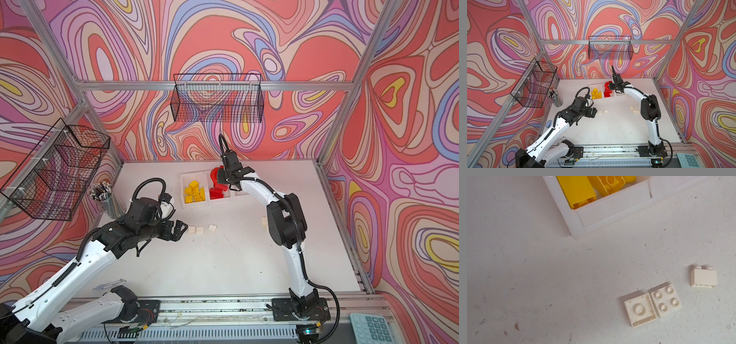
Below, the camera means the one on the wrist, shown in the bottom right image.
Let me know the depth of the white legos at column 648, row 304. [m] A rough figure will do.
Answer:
Around 0.27 m.
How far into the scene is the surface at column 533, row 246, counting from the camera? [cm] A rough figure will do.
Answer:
Around 31 cm.
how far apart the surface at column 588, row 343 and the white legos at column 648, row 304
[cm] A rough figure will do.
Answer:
Around 8 cm.
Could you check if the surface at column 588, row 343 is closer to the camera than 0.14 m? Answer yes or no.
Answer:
No.
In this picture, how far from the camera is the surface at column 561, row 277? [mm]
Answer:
Around 294 mm.
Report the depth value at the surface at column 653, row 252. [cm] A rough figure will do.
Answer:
Around 30 cm.
